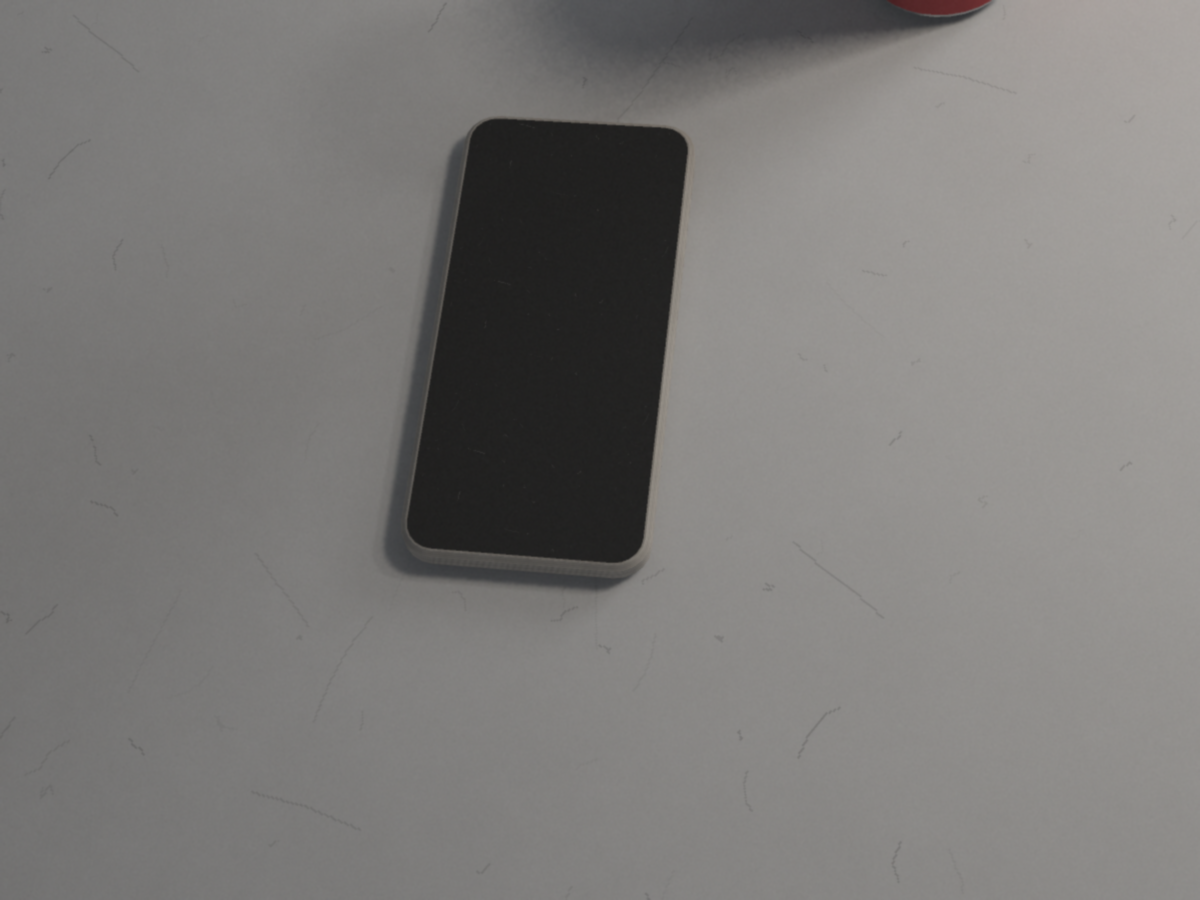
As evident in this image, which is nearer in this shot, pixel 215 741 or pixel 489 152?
pixel 215 741

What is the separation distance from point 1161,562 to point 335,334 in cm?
24.9

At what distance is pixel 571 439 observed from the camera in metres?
0.598

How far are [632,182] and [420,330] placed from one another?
0.257ft

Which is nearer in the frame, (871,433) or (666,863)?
(666,863)

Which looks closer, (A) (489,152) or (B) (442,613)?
(B) (442,613)

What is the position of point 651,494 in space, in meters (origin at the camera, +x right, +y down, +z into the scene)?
(0.015, 0.013, 0.589)

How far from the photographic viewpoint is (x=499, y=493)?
1.944 feet

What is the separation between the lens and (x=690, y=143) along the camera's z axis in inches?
25.12

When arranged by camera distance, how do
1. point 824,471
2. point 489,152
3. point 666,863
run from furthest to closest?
1. point 489,152
2. point 824,471
3. point 666,863

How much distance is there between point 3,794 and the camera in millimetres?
575

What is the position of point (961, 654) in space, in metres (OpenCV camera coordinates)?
(0.099, 0.056, 0.571)

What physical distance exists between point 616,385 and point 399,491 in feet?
0.229

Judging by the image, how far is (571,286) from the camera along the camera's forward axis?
24.38 inches

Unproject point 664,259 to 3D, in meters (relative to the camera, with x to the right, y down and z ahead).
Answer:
(0.019, -0.057, 0.621)

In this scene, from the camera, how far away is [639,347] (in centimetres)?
60.9

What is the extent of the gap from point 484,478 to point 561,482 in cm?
2.2

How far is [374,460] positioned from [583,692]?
0.095 metres

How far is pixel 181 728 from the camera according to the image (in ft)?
1.899

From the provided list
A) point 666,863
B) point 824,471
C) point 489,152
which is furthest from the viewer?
point 489,152

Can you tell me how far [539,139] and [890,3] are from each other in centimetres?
12.0

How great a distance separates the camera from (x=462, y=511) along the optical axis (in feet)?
1.939

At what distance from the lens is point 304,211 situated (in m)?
0.647
